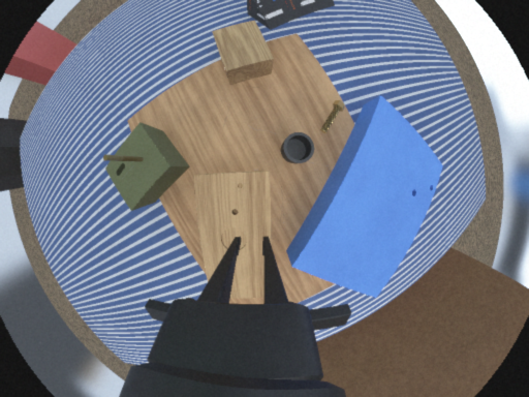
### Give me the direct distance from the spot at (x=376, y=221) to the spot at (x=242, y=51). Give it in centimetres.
roughly 23.0 cm

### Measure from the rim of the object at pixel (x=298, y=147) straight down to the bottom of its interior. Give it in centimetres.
roughly 2.1 cm

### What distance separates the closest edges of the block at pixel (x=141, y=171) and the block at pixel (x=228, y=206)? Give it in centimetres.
roughly 1.9 cm

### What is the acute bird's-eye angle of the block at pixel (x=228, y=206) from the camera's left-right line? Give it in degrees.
roughly 88°

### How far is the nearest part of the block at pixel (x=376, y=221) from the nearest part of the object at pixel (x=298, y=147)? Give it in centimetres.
roughly 3.6 cm

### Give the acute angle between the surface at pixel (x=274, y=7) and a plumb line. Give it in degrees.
roughly 43°

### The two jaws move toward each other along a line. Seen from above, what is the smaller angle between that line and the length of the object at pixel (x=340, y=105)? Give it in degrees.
roughly 56°

